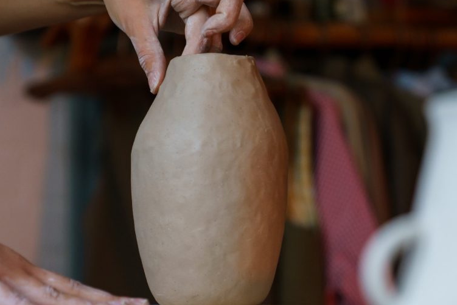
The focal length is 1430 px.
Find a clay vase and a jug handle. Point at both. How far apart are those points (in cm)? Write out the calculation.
Clay vase: at (209, 186), depth ≈ 107.1 cm
Jug handle: at (384, 258), depth ≈ 72.4 cm
Offset across the image ≈ 8.3 cm
Depth offset = 107.1 - 72.4 = 34.7 cm
Total distance = sqrt(offset across the image^2 + depth offset^2) = sqrt(8.3^2 + 34.7^2) = 35.7 cm
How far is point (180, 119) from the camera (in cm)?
108.6
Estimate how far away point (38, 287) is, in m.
0.98
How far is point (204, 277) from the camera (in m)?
1.08
